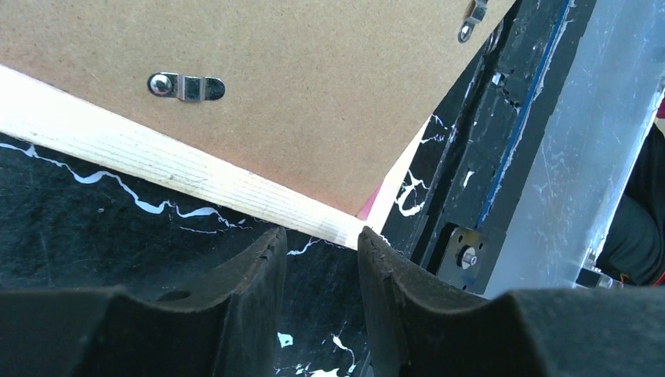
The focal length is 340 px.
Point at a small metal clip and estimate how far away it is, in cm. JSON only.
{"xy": [187, 88], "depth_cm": 11.8}
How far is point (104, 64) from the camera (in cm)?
10.2
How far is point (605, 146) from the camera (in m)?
0.482
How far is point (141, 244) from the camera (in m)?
0.127
